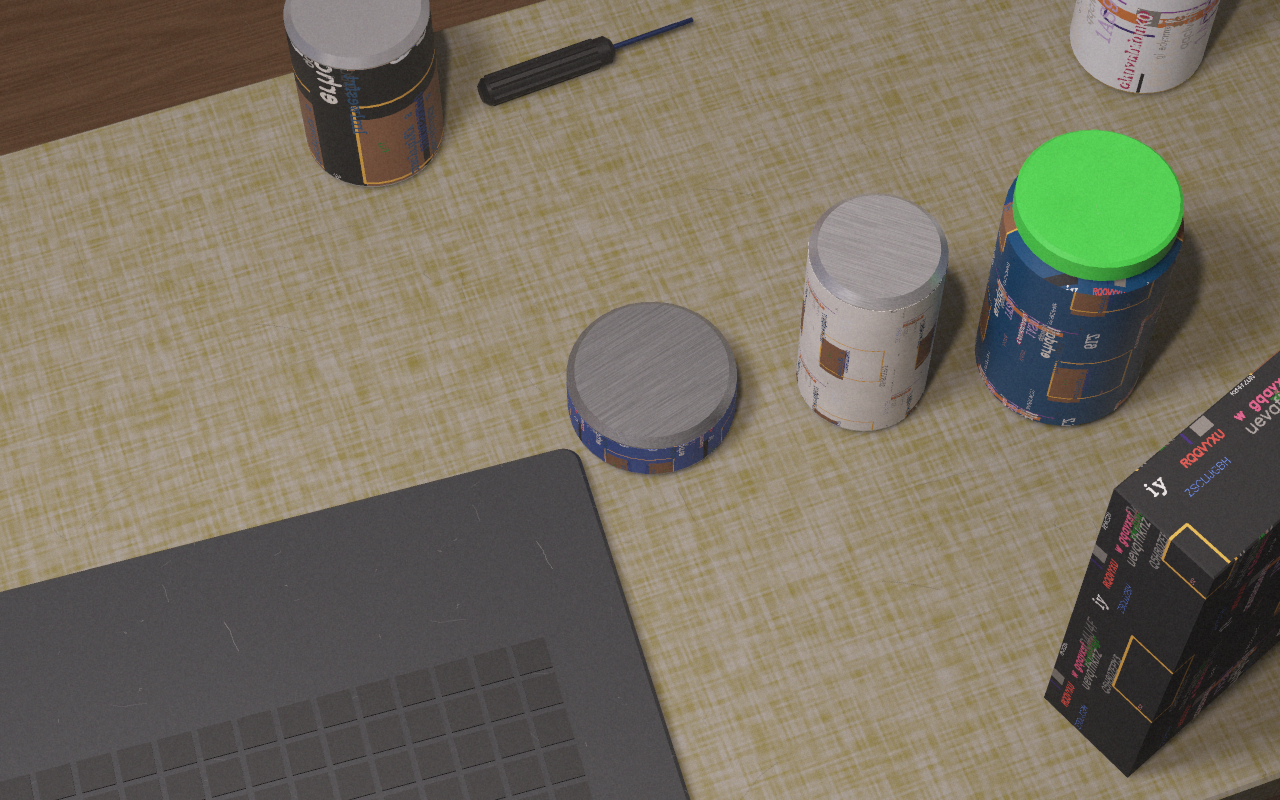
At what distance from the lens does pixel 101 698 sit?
1.194 m

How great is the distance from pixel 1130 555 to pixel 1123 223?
188 millimetres

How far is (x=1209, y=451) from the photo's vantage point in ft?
3.386

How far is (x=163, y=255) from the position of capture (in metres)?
1.334

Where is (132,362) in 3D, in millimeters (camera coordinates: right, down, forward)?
(-260, -19, 1301)

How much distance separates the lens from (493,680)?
1197 mm

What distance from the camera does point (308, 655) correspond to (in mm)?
1205

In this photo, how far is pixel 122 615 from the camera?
1.216 metres

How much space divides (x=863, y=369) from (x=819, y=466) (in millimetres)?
69

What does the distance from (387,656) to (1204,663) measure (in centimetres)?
37.9

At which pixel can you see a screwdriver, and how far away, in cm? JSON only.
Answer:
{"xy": [555, 67], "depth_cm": 137.7}

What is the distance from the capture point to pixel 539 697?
1.193m

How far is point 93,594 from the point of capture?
48.08 inches

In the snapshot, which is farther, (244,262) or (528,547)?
(244,262)

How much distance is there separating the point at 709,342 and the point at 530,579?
0.493 feet

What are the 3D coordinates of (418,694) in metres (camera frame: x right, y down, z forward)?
(-0.104, 0.139, 1.194)

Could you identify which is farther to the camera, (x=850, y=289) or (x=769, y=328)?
(x=769, y=328)

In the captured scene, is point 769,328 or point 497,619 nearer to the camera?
point 497,619
